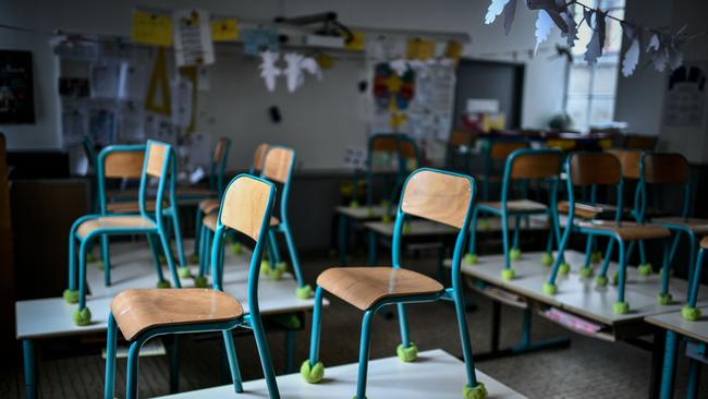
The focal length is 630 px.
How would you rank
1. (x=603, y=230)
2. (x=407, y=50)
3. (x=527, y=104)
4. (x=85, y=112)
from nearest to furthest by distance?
(x=603, y=230), (x=85, y=112), (x=407, y=50), (x=527, y=104)

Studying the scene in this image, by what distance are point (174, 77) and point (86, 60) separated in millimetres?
637

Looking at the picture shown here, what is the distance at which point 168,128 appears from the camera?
491cm

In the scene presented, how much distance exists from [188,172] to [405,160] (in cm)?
174

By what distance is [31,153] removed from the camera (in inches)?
171

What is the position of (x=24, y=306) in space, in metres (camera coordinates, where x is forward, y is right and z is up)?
(2.44, -1.28, -0.42)

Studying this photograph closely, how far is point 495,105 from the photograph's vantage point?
6.84m

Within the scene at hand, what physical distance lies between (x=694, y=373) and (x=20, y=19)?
4509 mm

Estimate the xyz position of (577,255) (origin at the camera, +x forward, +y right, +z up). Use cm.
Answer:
(367, 131, -33)

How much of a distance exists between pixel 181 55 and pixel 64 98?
2.88 feet

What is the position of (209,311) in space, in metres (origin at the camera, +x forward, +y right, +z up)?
(1.60, -0.37, -0.28)

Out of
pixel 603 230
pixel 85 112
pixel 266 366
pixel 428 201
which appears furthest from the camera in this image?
pixel 85 112

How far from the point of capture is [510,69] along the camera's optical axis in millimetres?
6836

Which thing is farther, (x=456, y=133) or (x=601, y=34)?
(x=456, y=133)

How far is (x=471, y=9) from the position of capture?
5.96m

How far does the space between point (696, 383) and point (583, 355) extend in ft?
3.09

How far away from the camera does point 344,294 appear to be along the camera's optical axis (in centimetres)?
180

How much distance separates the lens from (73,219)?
3.34 metres

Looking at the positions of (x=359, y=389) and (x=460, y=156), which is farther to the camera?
(x=460, y=156)

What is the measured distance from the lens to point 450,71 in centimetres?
608

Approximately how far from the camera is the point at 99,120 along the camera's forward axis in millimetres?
4625

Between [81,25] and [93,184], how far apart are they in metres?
1.15

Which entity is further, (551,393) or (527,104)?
(527,104)
